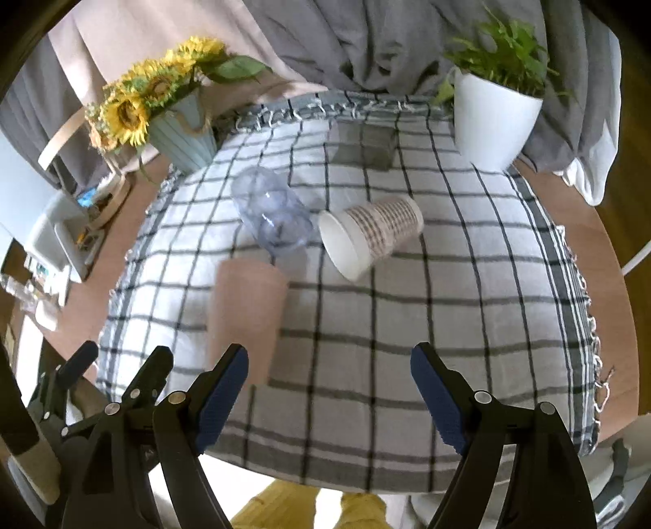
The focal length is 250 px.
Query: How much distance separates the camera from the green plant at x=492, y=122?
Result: Roughly 0.218 metres.
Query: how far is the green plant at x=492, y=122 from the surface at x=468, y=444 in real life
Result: Around 0.337 metres, point to point.
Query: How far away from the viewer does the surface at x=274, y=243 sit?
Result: The surface at x=274, y=243 sits about 0.288 metres away.
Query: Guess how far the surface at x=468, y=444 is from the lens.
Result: It's about 0.052 metres away.
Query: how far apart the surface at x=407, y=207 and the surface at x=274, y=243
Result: They're about 0.156 metres apart.
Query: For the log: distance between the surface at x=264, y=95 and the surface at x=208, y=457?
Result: Best guess: 0.578 metres.
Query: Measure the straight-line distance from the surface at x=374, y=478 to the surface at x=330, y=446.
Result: I'd say 0.051 metres.
